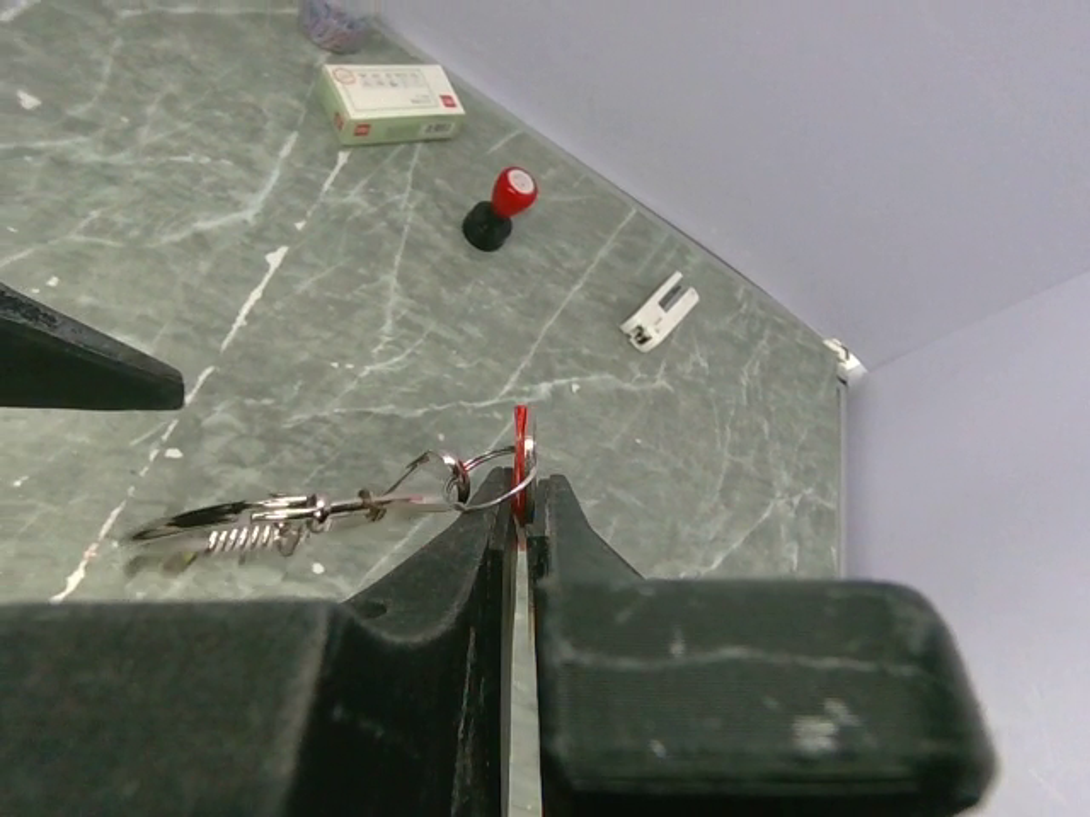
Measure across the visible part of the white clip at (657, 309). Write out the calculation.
Real size: about 4.0 cm
Opposite edges: (647, 299), (676, 328)
Size in pixels = sqrt((676 - 647)^2 + (328 - 299)^2) = 41 px
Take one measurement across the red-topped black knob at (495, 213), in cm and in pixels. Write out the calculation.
Real size: about 8.0 cm
Opposite edges: (473, 245), (526, 172)
Size in pixels = sqrt((526 - 473)^2 + (245 - 172)^2) = 90 px
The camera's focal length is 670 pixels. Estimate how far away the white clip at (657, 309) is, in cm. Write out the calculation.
Depth = focal length * real size / size in pixels = 670 * 4.0 / 41 = 65.4 cm
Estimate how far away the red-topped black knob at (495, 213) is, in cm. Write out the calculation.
Depth = focal length * real size / size in pixels = 670 * 8.0 / 90 = 59.6 cm
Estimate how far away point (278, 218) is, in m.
0.50
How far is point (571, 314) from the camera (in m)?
0.62
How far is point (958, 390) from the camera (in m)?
0.74
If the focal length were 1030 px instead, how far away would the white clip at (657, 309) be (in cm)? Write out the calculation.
Depth = focal length * real size / size in pixels = 1030 * 4.0 / 41 = 100.5 cm
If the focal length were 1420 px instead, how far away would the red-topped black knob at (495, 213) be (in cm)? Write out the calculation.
Depth = focal length * real size / size in pixels = 1420 * 8.0 / 90 = 126.2 cm
